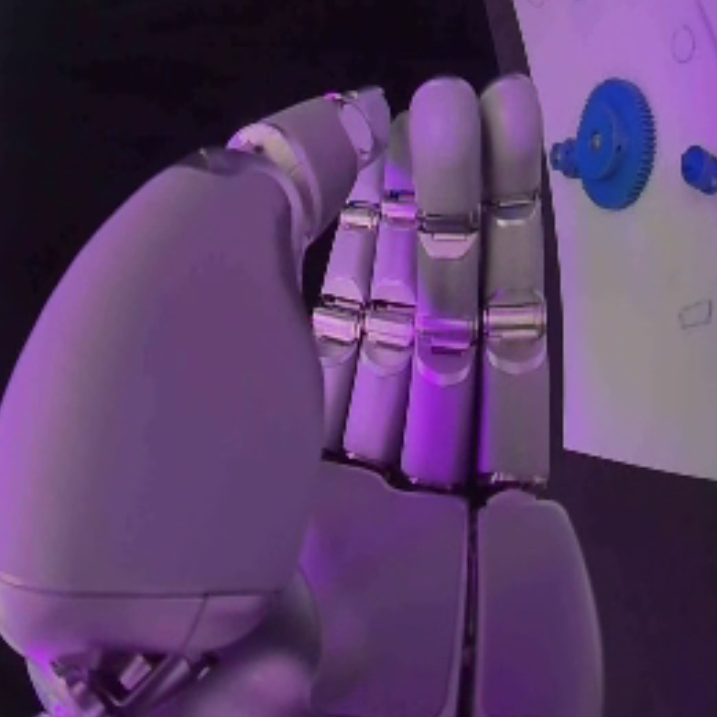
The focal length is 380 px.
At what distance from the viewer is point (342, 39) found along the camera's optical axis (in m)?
0.575

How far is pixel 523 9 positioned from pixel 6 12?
1.506 m

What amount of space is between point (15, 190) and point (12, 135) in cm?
15.0

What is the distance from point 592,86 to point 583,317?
0.407 ft

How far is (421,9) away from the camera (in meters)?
0.576

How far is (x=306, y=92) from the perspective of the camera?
56.9 centimetres

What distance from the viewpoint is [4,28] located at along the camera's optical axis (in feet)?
1.975

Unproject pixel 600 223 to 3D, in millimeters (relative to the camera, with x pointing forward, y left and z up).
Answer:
(217, -163, 59)

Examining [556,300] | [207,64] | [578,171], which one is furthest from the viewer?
[207,64]

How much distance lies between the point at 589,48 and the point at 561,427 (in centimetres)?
21.6

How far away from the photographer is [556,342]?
28.8cm

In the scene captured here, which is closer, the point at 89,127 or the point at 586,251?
the point at 586,251

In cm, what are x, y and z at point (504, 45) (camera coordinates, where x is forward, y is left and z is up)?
(30.8, -16.2, 23.6)

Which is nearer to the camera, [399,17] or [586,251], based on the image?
[586,251]

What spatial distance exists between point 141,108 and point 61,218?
10.81 inches

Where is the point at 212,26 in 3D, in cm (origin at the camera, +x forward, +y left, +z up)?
(56.8, 27.6, 52.8)

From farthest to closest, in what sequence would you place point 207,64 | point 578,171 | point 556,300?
point 207,64, point 556,300, point 578,171

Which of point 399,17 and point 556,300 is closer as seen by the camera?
point 556,300

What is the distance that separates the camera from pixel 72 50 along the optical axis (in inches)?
23.03

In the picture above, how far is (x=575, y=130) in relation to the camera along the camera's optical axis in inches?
8.89

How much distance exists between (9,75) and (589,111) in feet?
4.342

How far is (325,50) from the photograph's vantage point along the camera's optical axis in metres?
0.574

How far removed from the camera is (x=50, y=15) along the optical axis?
0.588 m
